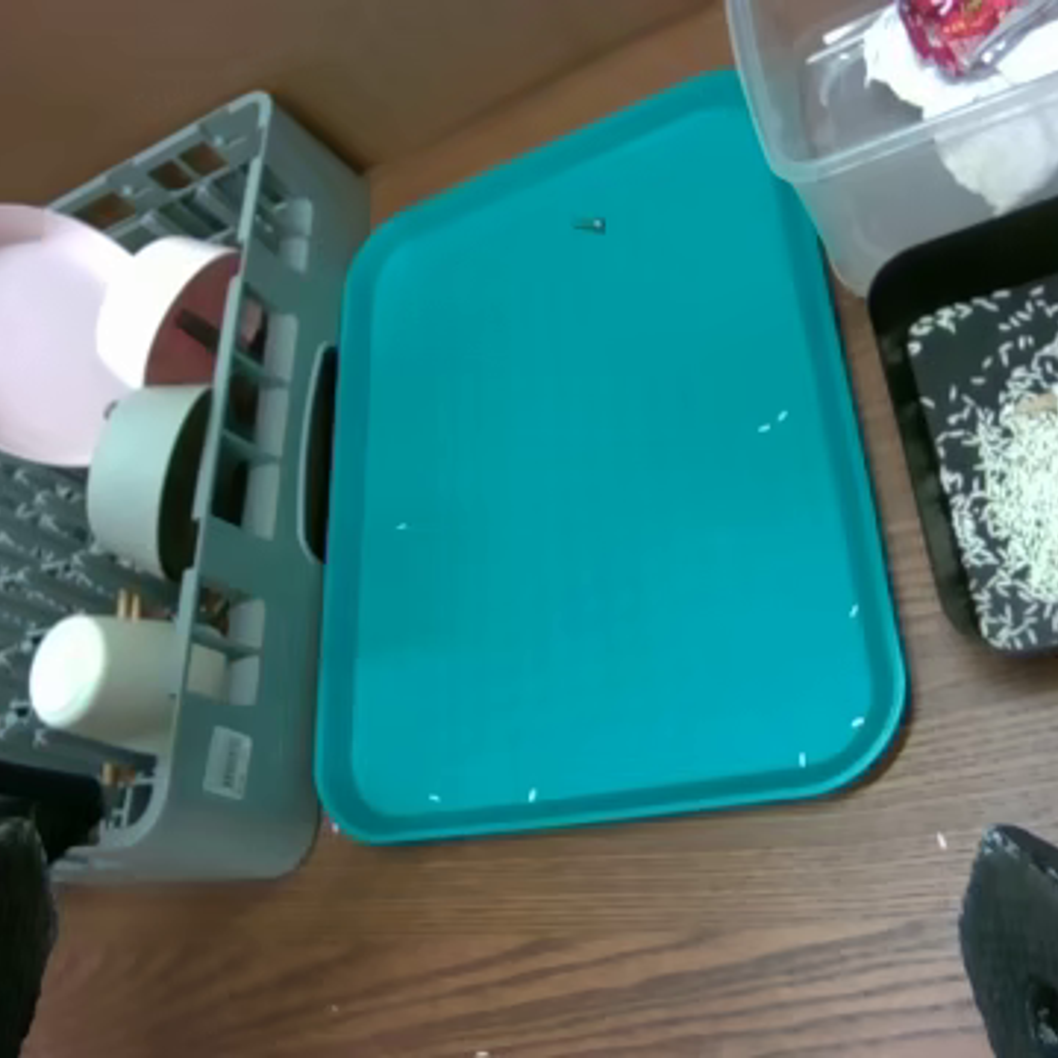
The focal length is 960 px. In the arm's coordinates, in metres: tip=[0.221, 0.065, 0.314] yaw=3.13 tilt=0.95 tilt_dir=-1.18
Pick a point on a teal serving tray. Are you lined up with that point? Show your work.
Teal serving tray: at (612, 650)
Where the gripper would land if lowered vertically: (929, 932)
Gap right in the picture ≈ -0.124 m
Gap up in the picture ≈ 0.128 m
Picture right, in the arm's axes = (cos(yaw), sin(yaw)) = (cos(3.13), sin(3.13)) = (-1.000, 0.012)
Picture up, in the arm's axes = (-sin(yaw), cos(yaw)) = (-0.012, -1.000)
Move = gap right × picture right + gap up × picture up = -0.124 × (-1.000, 0.012) + 0.128 × (-0.012, -1.000) = (0.122, -0.129) m
Goal = tip + move = (0.221, 0.065) + (0.122, -0.129) = (0.343, -0.064) m
Length of the move = √(0.122² + (-0.129)²) = 0.178 m
Lined up (within 0.02 m)? 0.178 ≥ 0.02, so no
